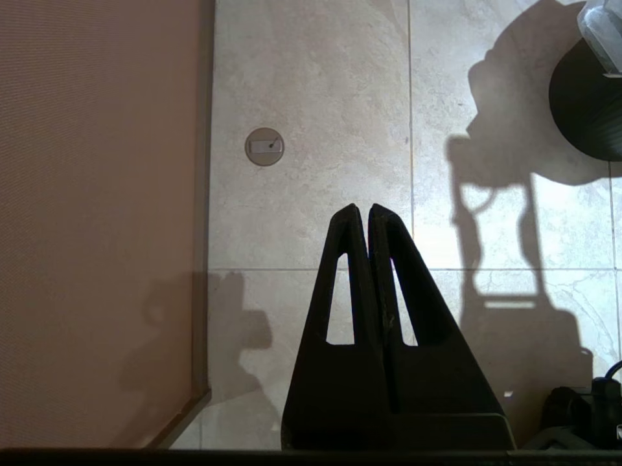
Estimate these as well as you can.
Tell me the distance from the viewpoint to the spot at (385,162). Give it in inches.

Depth: 25.1 in.

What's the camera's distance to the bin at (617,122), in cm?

52.9 cm or so.

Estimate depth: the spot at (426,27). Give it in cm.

Somewhere near 66.2 cm.

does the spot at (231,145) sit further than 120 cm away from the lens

nope

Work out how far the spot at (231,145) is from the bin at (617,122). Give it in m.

Roughly 0.526 m in a straight line.

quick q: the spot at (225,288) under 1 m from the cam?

yep

